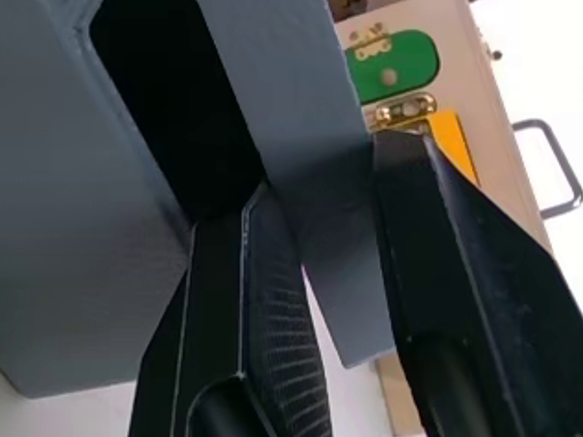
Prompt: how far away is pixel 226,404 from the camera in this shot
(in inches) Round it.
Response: around 3 in

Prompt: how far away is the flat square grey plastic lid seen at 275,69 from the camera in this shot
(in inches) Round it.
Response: around 3 in

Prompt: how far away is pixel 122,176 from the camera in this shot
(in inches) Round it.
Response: around 4 in

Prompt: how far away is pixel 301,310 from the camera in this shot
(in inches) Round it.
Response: around 4 in

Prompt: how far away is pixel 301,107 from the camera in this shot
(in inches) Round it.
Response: around 4 in

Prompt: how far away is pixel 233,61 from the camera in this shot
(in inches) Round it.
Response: around 3 in

